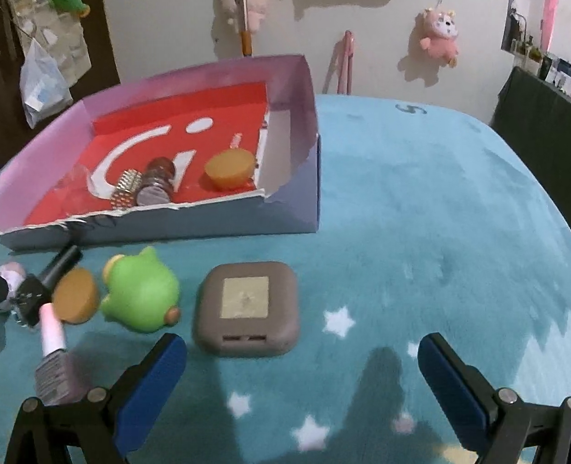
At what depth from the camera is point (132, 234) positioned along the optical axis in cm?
17.1

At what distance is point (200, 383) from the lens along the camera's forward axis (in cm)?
11.6

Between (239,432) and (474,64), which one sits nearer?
(239,432)

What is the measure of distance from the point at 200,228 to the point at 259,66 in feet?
0.73

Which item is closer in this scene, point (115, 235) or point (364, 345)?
point (364, 345)

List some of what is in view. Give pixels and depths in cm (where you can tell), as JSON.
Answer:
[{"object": "orange disc", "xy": [228, 170], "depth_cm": 19.9}, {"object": "green toy", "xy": [142, 299], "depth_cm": 12.1}, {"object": "pink bottle", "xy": [52, 349]}, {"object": "grey square case", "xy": [247, 308], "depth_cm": 12.3}, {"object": "teal mat", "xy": [438, 235], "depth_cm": 16.9}, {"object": "orange puck", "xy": [75, 295], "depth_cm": 13.6}]

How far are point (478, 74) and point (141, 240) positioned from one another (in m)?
1.37

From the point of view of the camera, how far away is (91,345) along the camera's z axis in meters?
0.13

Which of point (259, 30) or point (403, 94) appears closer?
point (259, 30)

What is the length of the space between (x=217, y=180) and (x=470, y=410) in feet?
0.64

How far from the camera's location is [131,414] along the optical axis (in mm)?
59

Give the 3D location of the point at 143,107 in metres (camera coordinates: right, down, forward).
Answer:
(-0.183, -0.163, 0.306)

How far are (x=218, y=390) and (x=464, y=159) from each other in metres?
0.29

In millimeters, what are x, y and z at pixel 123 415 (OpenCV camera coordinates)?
(-46, 49, 55)

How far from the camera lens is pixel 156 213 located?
0.493 ft

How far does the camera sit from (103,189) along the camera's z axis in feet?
0.77

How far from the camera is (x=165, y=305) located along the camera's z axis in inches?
4.99

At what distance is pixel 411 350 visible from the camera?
11.9cm
